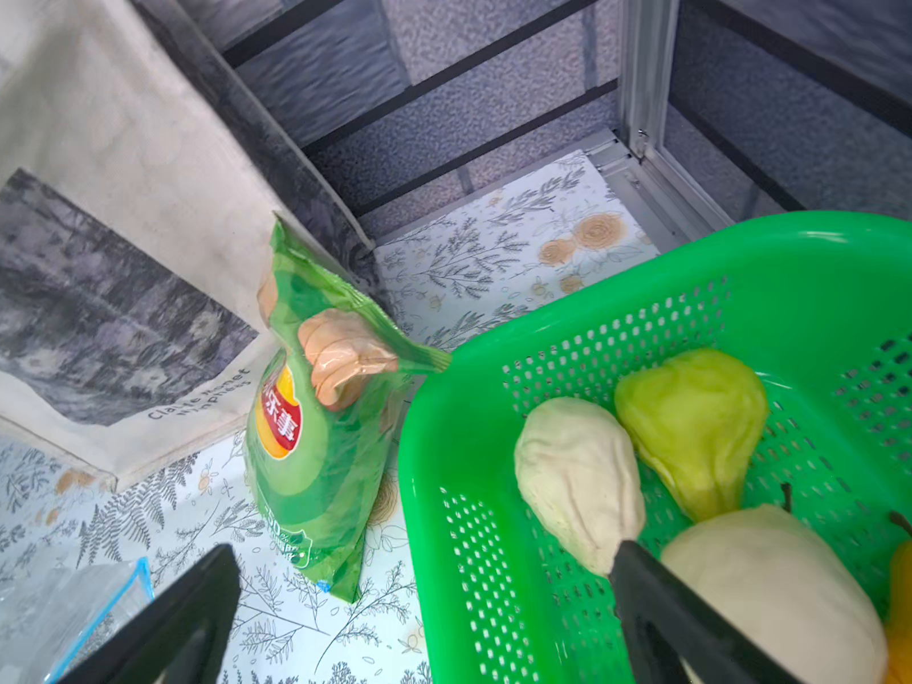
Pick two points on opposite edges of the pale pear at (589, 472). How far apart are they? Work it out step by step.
Physical size ~ 6.4 cm
Edge pixels: (540, 522), (628, 435)
Size in the image = sqrt((628 - 540)**2 + (522 - 435)**2) = 124 px
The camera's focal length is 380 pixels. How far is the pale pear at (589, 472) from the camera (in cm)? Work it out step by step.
Distance from the camera = focal length * physical size / size in the image = 380 * 6.4 / 124 = 19.6 cm
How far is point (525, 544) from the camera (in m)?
0.248
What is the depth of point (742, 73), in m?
0.287
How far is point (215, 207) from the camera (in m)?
0.262
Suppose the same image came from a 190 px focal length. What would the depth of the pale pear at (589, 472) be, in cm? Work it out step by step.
Distance from the camera = focal length * physical size / size in the image = 190 * 6.4 / 124 = 9.8 cm
